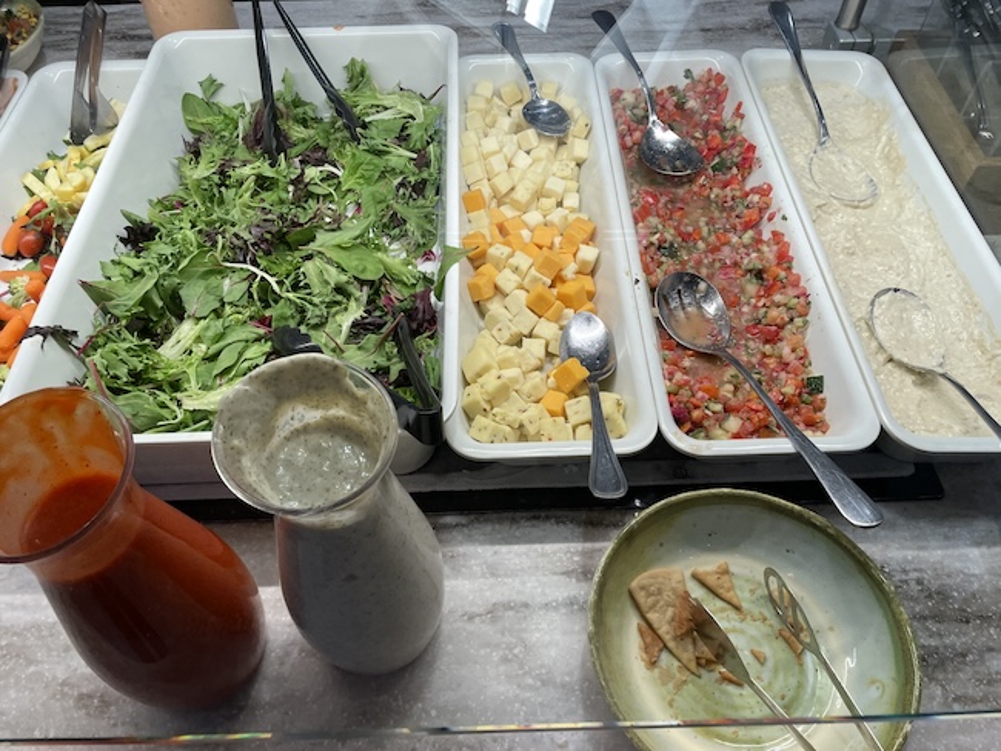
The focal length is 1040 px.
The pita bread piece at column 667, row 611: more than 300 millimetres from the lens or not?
Yes.
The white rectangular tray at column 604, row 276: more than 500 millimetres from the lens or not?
Yes.
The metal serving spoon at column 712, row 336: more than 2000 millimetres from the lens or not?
No.
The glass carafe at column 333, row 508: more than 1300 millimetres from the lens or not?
No.
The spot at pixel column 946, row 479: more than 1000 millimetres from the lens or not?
No.
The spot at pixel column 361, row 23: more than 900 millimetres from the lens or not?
Yes.
